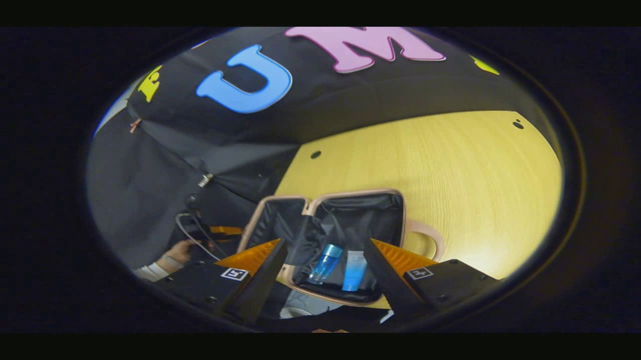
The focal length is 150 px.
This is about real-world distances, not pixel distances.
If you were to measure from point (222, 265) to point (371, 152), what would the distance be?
0.51 m

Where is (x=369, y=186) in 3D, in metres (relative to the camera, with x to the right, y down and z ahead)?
(0.139, -0.019, 0.416)

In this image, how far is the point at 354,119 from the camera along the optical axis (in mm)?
517

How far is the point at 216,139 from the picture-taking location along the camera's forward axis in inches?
19.64

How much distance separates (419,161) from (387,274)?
388 millimetres

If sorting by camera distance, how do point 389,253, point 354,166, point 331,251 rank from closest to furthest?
point 389,253, point 331,251, point 354,166

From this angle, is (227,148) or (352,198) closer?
(352,198)

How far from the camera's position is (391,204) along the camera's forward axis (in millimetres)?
299

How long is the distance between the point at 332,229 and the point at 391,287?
0.994ft

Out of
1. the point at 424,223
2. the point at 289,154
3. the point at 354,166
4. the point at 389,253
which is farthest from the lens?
the point at 289,154

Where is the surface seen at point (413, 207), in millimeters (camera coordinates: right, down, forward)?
(214, 41, 299)

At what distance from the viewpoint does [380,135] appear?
481 millimetres

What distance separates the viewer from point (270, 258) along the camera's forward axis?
0.10 metres

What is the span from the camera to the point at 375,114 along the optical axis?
46.5 cm

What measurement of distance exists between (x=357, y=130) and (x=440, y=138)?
346mm

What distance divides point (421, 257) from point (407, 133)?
0.49m

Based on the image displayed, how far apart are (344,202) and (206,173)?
2.098 feet

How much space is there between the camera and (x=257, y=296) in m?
0.06

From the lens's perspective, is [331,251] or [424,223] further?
[331,251]

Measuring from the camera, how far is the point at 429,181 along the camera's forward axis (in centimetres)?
30.2

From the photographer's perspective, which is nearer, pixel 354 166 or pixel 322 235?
pixel 322 235

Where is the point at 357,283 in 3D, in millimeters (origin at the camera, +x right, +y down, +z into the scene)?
(74, 207, 241)

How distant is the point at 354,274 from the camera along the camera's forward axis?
25.3 centimetres
